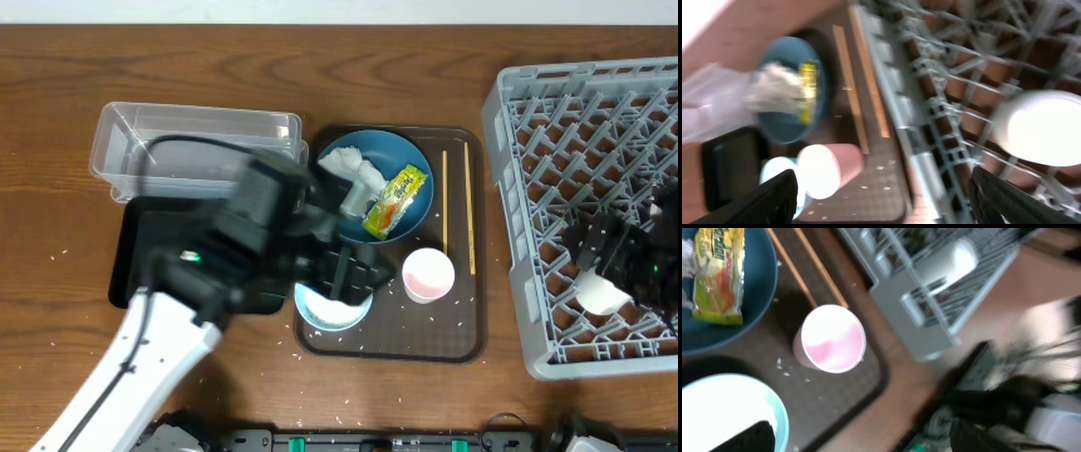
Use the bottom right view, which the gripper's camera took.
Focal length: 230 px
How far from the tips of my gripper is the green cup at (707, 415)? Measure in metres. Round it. Approximately 0.23 metres.
